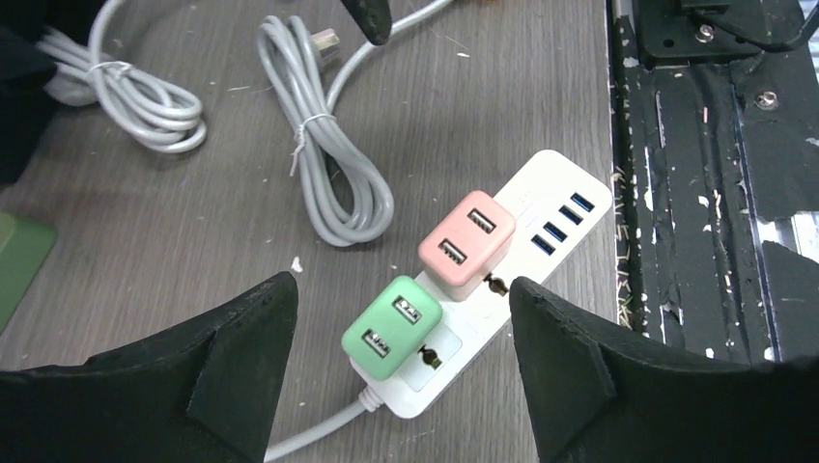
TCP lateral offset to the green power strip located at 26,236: left by 26.0 cm
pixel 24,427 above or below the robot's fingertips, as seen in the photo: below
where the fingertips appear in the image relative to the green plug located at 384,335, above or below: above
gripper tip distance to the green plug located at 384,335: 2.9 cm
